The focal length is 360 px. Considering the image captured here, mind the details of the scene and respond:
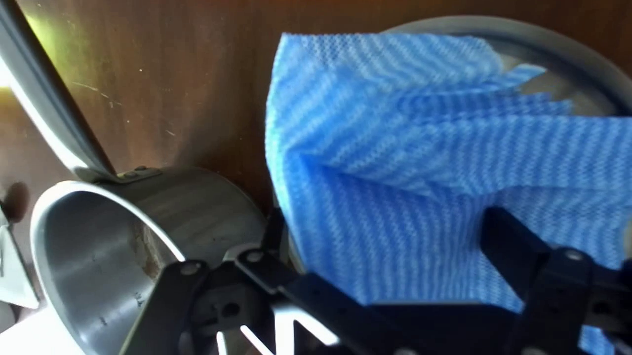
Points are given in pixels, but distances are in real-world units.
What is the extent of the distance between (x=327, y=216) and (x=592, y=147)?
0.102 meters

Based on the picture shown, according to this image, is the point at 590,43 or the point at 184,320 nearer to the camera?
the point at 184,320

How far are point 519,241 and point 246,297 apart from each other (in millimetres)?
98

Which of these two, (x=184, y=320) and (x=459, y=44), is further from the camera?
(x=459, y=44)

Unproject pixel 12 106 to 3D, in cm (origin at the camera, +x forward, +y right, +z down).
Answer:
(34.5, -29.2, -7.1)

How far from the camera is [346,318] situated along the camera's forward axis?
8.2 centimetres

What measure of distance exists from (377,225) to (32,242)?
0.229 meters

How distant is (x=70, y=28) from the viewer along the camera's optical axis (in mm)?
278

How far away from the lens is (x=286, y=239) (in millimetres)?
142

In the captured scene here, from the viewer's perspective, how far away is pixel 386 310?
93 millimetres

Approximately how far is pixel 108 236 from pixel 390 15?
254 mm

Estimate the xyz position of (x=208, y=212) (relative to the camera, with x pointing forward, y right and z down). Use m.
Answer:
(0.205, -0.062, 0.018)

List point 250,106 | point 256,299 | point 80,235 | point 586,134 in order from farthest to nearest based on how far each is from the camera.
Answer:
point 80,235 → point 250,106 → point 586,134 → point 256,299

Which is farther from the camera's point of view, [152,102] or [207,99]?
[152,102]

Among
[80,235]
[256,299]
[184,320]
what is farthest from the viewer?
[80,235]

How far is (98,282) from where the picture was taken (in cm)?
27.2

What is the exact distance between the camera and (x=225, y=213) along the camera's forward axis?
21.5cm

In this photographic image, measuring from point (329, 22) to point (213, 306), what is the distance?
153 mm

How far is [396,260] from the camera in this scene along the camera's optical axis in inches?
5.71

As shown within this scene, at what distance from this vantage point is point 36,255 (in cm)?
23.9

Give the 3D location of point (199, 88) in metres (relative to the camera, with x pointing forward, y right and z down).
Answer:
(0.244, -0.080, -0.062)

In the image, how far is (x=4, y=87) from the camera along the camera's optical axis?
34.2 centimetres

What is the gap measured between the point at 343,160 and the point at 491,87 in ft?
0.227
